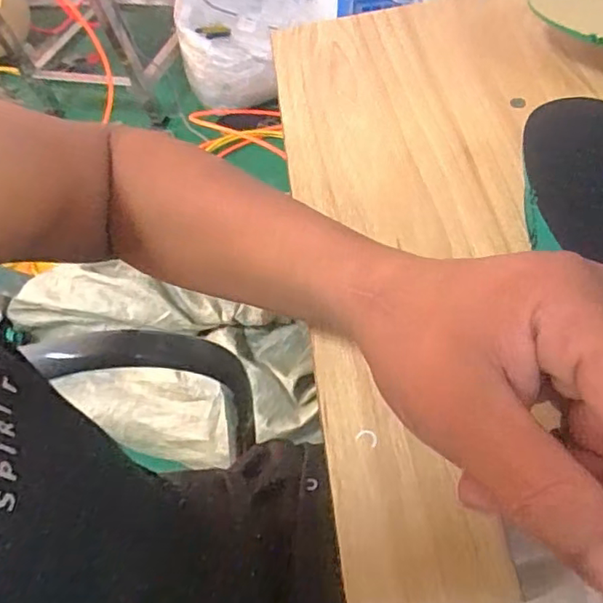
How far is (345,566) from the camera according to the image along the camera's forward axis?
0.249 meters

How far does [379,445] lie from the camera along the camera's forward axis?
274 millimetres

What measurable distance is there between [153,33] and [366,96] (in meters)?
1.693

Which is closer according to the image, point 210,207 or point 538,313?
point 538,313

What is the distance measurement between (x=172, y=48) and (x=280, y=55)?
1283 mm

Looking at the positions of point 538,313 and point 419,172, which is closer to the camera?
point 538,313

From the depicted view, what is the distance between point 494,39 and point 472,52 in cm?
2.3

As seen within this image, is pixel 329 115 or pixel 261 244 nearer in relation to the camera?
pixel 261 244

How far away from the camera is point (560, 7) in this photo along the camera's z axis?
0.399 meters

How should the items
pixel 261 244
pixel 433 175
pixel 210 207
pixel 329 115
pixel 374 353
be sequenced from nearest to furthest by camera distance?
pixel 374 353 → pixel 261 244 → pixel 210 207 → pixel 433 175 → pixel 329 115

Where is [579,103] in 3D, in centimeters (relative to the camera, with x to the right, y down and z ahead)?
(15.8, -11.2, 29.4)

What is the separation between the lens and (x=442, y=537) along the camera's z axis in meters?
0.246

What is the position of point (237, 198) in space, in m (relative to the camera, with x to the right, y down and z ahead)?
(-0.029, -0.050, 0.277)

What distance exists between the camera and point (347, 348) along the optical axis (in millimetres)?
301

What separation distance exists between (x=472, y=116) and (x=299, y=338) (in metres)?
0.607

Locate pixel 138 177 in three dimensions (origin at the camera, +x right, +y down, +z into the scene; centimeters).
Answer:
(-8.5, -6.8, 31.7)

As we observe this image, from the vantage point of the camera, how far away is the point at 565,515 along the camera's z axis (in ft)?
0.435

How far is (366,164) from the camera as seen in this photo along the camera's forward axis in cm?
36.3

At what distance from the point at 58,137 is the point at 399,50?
9.98 inches

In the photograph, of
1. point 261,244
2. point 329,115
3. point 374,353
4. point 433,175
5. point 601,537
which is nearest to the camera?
point 601,537

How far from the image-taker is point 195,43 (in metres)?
1.505

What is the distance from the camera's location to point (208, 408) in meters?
0.922

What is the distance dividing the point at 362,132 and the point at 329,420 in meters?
0.197
